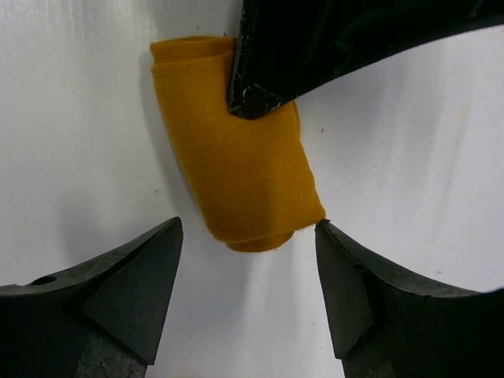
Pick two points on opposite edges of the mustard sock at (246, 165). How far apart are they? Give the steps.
Physical span ≈ 9.4 cm
Edge pixels: (204, 37), (274, 247)
Span in pixels = √((274 − 204)² + (247 − 37)²) = 221 px
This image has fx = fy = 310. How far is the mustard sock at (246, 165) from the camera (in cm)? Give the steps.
Distance = focal length × physical span / span in pixels = 310 × 9.4 / 221 = 13.2 cm
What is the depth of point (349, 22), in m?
0.095
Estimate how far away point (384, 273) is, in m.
0.083
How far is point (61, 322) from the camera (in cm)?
6.0
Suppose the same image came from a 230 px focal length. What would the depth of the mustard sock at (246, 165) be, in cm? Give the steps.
Distance = focal length × physical span / span in pixels = 230 × 9.4 / 221 = 9.8 cm
